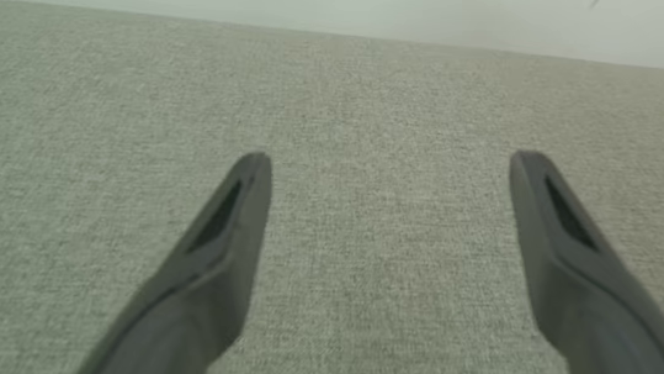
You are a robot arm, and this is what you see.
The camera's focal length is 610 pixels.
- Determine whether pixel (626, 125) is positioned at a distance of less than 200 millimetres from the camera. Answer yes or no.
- No
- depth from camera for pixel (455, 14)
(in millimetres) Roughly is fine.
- About 516 millimetres from the camera.
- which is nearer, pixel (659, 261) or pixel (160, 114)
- Looks like pixel (659, 261).
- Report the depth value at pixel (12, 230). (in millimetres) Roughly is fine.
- Estimated at 194 millimetres.
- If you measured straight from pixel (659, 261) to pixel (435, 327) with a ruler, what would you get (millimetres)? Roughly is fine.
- Roughly 92 millimetres in a straight line.
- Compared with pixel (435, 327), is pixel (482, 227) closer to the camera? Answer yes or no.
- No
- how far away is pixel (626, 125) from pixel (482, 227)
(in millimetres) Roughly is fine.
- About 131 millimetres.
